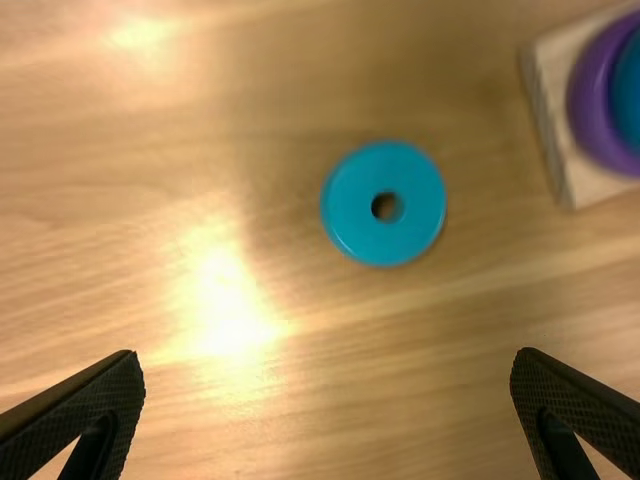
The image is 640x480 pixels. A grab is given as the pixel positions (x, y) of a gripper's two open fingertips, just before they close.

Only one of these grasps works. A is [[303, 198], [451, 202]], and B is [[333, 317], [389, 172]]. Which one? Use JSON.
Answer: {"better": "A", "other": "finger_hits_object"}

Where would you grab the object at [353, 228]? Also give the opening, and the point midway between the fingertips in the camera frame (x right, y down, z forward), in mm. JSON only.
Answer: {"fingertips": [[346, 273], [413, 127]], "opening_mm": 82, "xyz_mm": [29, -19, 203]}

